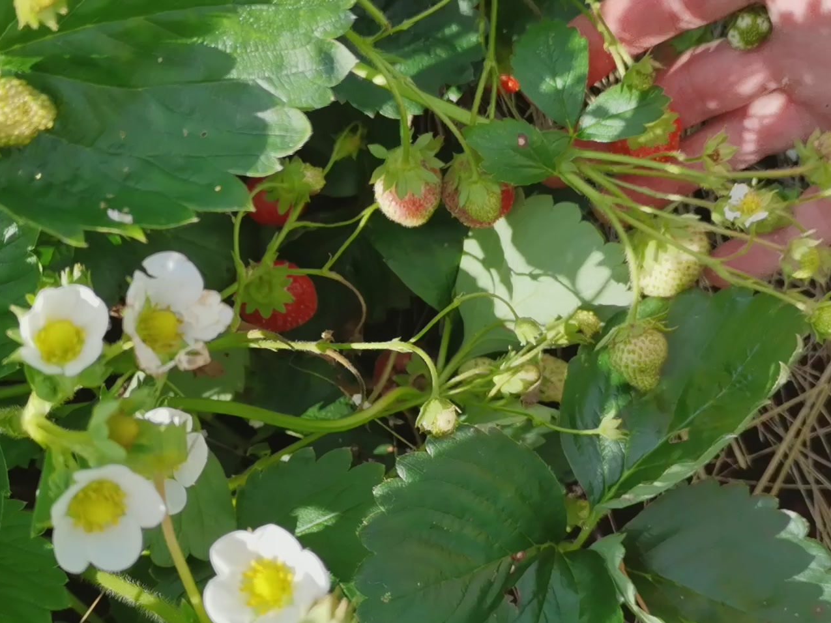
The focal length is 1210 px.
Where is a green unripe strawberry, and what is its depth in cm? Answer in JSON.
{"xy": [8, 111], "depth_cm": 20.9}
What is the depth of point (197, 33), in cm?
22.3
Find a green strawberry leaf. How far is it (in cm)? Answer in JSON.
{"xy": [732, 581], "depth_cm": 26.6}
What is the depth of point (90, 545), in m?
0.20
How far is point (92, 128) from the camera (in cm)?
22.0
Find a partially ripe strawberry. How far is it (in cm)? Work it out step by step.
Position in the image: (409, 180)
Edge pixels: (403, 225), (416, 138)
Apparent size = sqrt((416 - 403)**2 + (225 - 138)**2) = 88 px
Real size ~ 1.9 cm
Depth = focal length * real size / apparent size = 1210 * 1.9 / 88 = 26.1 cm
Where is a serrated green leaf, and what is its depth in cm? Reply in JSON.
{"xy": [476, 575], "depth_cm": 26.2}
